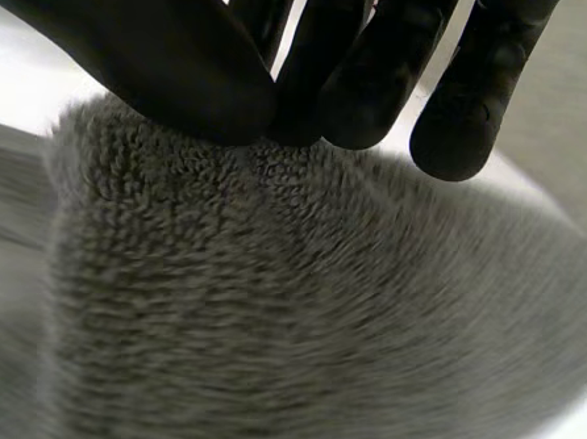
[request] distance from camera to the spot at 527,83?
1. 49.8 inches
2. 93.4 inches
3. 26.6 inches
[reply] 3
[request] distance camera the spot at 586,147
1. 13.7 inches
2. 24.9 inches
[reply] 2
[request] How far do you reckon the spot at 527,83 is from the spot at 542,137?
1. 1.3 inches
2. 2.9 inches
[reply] 2
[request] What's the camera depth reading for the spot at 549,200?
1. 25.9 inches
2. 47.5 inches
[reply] 1
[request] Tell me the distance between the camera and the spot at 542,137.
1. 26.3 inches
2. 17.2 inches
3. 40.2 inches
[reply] 1
